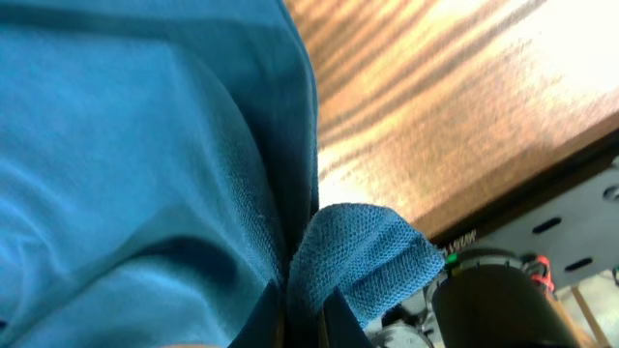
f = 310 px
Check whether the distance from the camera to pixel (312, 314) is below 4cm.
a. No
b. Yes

a.

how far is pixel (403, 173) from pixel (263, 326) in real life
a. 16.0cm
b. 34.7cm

a.

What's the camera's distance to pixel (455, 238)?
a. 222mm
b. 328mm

a.

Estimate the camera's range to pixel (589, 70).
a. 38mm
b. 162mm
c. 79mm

b.

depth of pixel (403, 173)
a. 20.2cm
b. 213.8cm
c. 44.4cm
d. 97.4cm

a.

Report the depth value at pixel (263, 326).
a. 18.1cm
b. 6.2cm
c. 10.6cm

b.

